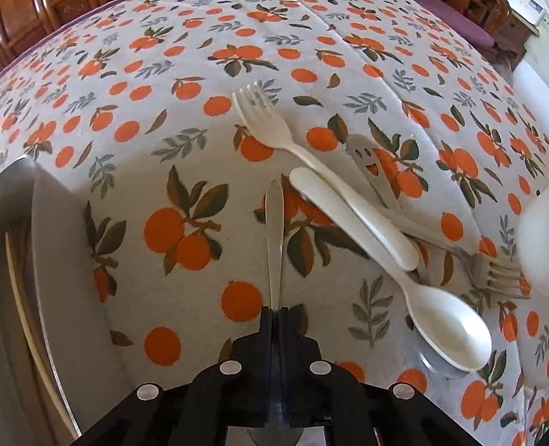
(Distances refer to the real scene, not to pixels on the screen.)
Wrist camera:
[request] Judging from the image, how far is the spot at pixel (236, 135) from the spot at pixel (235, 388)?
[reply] about 0.147 metres
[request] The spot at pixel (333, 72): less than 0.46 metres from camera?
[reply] yes
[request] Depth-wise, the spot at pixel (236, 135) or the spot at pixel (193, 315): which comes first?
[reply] the spot at pixel (193, 315)
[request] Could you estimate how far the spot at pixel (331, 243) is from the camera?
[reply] about 0.143 metres
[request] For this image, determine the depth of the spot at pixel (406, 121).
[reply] about 0.184 metres
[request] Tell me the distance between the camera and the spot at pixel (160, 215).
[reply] about 0.146 metres
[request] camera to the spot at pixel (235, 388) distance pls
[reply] about 0.069 metres
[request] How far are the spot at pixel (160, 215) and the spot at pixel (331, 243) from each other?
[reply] about 0.099 metres
